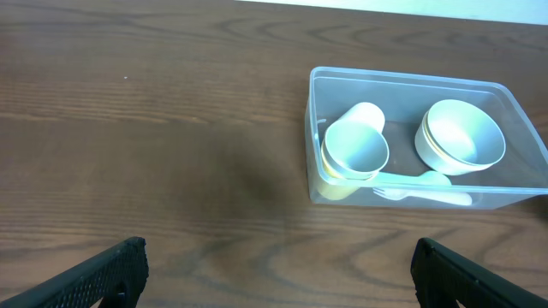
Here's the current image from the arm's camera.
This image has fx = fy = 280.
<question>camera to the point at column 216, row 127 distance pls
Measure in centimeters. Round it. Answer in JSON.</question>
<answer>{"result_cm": 45}</answer>
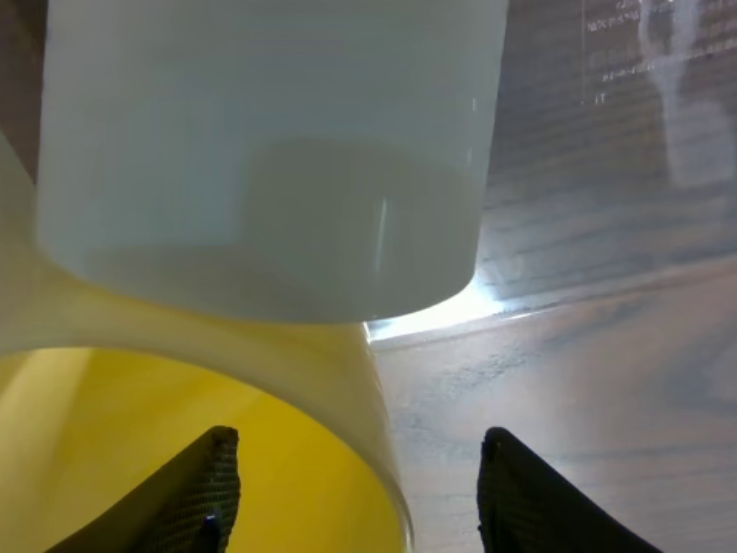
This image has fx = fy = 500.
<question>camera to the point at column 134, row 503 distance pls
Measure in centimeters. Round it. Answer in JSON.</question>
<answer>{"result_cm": 6}</answer>
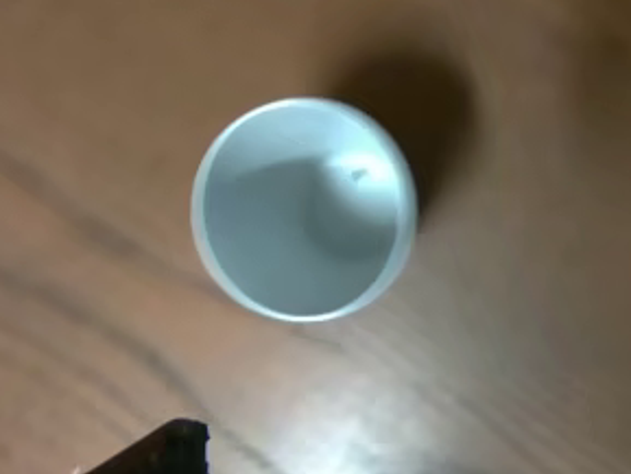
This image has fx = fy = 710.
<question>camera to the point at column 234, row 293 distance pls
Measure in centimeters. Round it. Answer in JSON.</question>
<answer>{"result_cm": 26}</answer>
